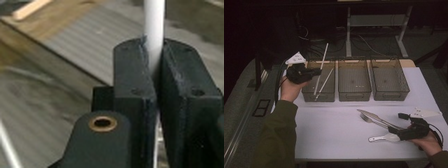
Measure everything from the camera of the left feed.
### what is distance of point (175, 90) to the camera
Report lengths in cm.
8.5 cm.

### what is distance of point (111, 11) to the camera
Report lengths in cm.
44.8 cm.

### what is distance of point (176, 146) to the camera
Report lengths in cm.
8.2 cm.

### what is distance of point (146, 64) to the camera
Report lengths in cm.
9.5 cm.

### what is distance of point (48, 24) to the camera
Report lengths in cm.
42.1 cm.

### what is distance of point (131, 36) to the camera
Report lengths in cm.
41.8 cm.

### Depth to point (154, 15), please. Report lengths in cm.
10.8 cm.

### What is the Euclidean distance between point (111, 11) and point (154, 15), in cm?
34.8 cm.

